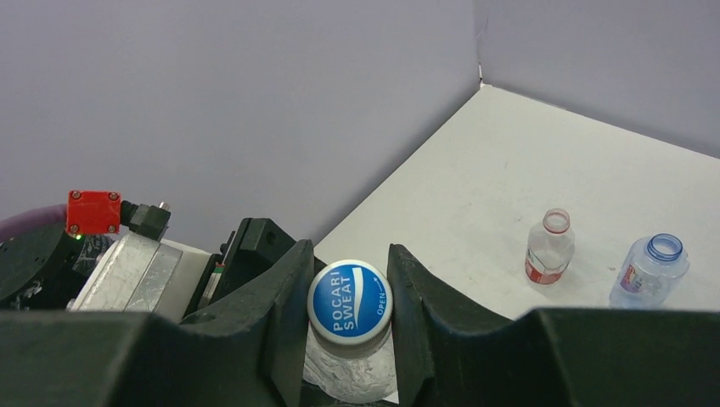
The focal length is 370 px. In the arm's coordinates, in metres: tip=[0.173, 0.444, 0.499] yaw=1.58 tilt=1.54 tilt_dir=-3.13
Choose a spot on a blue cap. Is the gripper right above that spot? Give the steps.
Blue cap: at (351, 294)
Where the gripper would land: below the picture
Gap right in the picture ≈ 0.005 m
Gap up in the picture ≈ -0.025 m, after correcting for the viewing angle (in raw pixels, the point is above the landing spot)
Picture right, in the arm's axes = (cos(yaw), sin(yaw)) = (cos(1.58), sin(1.58)) = (-0.009, 1.000)
Picture up, in the arm's axes = (-sin(yaw), cos(yaw)) = (-1.000, -0.009)
Move = gap right × picture right + gap up × picture up = 0.005 × (-0.009, 1.000) + (-0.025) × (-1.000, -0.009) = (0.025, 0.005) m
New position = tip + move = (0.173, 0.444) + (0.025, 0.005) = (0.198, 0.449) m
Length of the move = √(0.025² + 0.005²) = 0.025 m
Lined up (within 0.02 m)? 0.025 ≥ 0.02, so no
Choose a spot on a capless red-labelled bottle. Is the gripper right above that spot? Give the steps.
Capless red-labelled bottle: at (551, 237)
Where the gripper would land: below the picture
Gap right in the picture ≈ 0.156 m
Gap up in the picture ≈ 0.187 m
Picture right, in the arm's axes = (cos(yaw), sin(yaw)) = (cos(1.58), sin(1.58)) = (-0.009, 1.000)
Picture up, in the arm's axes = (-sin(yaw), cos(yaw)) = (-1.000, -0.009)
Move = gap right × picture right + gap up × picture up = 0.156 × (-0.009, 1.000) + 0.187 × (-1.000, -0.009) = (-0.188, 0.154) m
New position = tip + move = (0.173, 0.444) + (-0.188, 0.154) = (-0.015, 0.598) m
Length of the move = √((-0.188)² + 0.154²) = 0.243 m
Lined up (within 0.02 m)? 0.243 ≥ 0.02, so no
